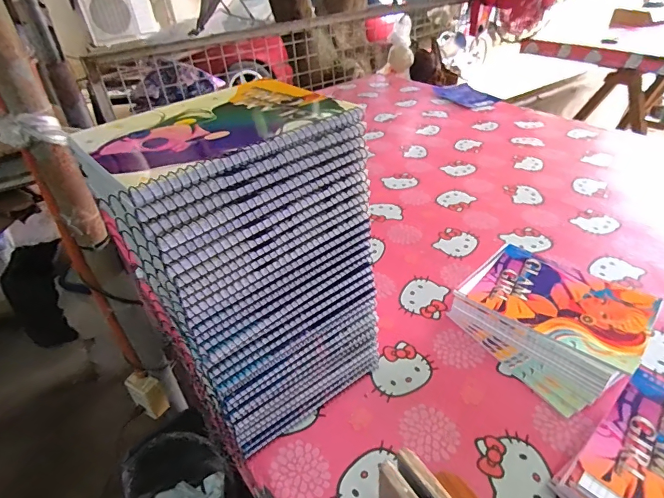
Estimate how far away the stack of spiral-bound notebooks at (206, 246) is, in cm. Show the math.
Edges: (99, 124), (247, 459)
True span ≈ 39.2 cm
Apparent span = √((247 - 99)² + (459 - 124)²) = 366 px
Focal length ≈ 410 px
Depth = focal length · true span / apparent span = 410 · 39.2 / 366 = 43.9 cm
